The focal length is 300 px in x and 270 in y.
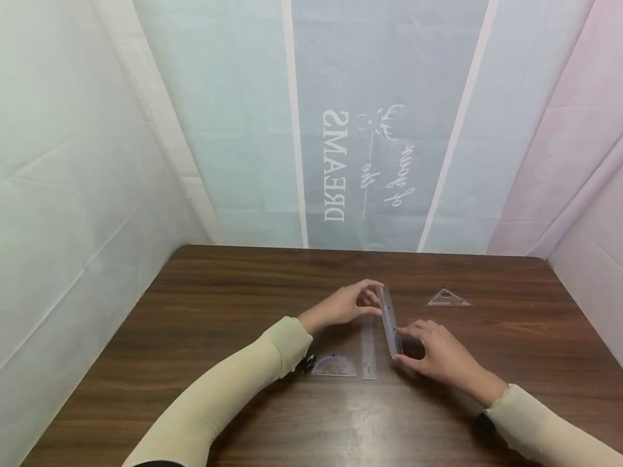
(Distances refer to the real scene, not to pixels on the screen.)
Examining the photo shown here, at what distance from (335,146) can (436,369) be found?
0.483m

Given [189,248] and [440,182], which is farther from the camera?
[189,248]

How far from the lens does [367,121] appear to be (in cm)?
56.6

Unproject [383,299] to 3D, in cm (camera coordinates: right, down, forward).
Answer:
(14.9, 15.2, 60.8)

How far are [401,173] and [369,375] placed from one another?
0.448 metres

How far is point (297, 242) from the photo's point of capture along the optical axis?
2.650ft

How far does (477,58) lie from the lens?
0.471 meters

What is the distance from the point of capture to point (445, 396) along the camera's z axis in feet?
1.631

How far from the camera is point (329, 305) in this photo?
53.9 cm

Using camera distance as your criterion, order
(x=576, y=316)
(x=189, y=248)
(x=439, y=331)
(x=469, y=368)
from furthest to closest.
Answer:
(x=189, y=248)
(x=576, y=316)
(x=439, y=331)
(x=469, y=368)

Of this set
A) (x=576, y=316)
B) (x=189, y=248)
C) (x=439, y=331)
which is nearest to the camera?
(x=439, y=331)

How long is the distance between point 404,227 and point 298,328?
0.394 m

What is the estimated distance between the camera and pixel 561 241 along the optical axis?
0.699 meters

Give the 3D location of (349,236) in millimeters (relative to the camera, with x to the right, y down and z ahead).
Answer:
(100, 9, 769)

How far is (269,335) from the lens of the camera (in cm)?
49.0

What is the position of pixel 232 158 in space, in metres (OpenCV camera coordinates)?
(-0.166, -0.179, 0.660)

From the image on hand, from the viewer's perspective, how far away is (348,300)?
1.817 feet

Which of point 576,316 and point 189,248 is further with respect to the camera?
point 189,248

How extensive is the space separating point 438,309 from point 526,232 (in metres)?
0.331

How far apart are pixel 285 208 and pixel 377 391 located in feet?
1.520

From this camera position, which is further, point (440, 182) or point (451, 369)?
point (440, 182)

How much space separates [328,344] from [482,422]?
0.298m

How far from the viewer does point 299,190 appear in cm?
68.3
